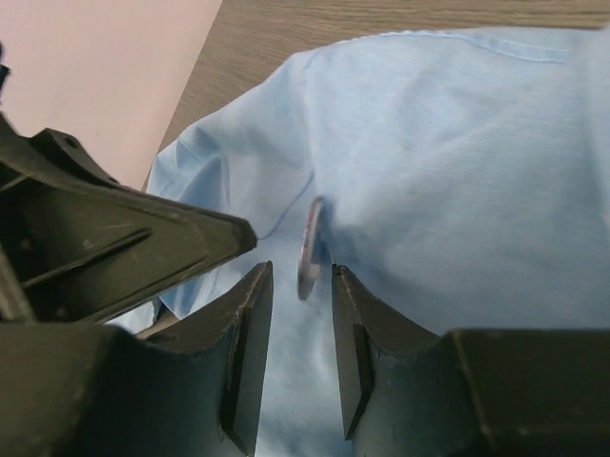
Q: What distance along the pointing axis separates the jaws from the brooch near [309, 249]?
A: Approximately 0.4 in
